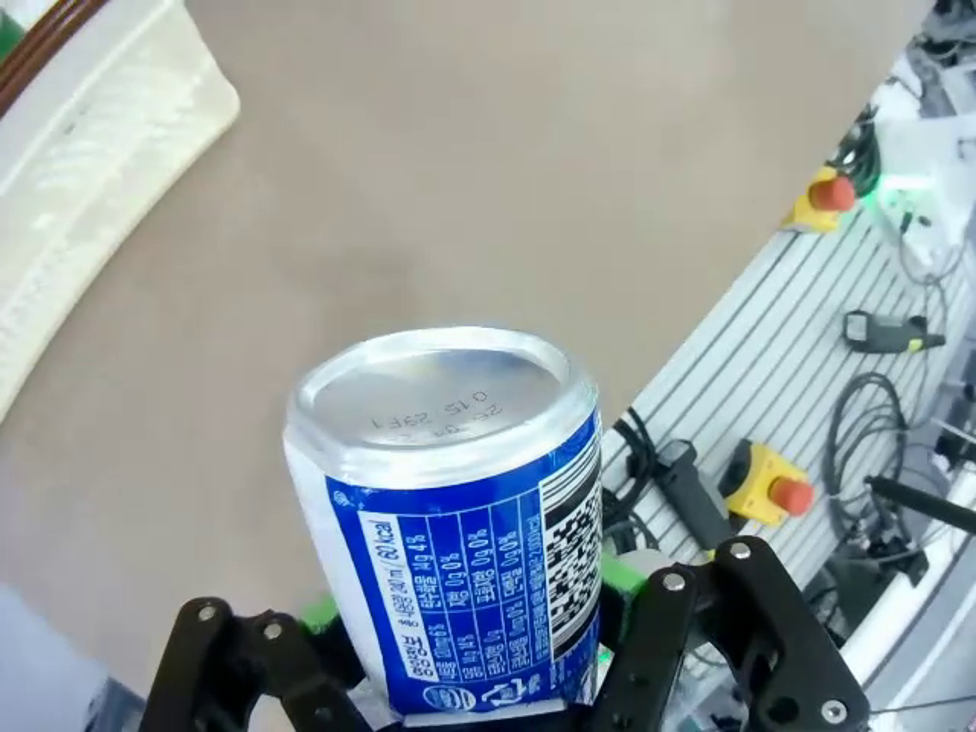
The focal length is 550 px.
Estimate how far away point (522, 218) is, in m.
0.359
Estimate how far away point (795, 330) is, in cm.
59.3
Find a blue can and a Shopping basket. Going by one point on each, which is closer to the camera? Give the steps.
Blue can: pixel (459, 520), depth ≈ 8.1 cm
Shopping basket: pixel (92, 183), depth ≈ 20.4 cm
Depths: 8.1 < 20.4
Answer: blue can
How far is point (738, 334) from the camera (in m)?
0.577
